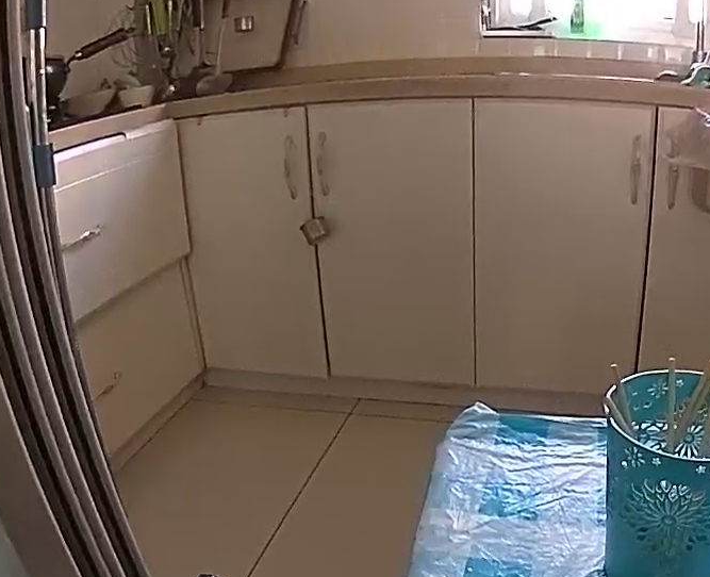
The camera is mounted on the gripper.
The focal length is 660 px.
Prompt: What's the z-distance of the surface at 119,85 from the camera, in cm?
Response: ~189 cm.

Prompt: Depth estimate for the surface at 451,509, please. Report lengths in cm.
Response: ~58 cm.

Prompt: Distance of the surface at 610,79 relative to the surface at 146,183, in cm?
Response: ~101 cm.

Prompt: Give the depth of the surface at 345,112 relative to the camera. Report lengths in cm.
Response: ~139 cm.

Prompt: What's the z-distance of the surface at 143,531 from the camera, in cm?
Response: ~125 cm.

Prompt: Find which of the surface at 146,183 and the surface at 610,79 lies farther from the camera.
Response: The surface at 146,183.

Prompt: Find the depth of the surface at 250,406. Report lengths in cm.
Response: ~167 cm.

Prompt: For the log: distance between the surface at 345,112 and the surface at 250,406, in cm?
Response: ~77 cm.

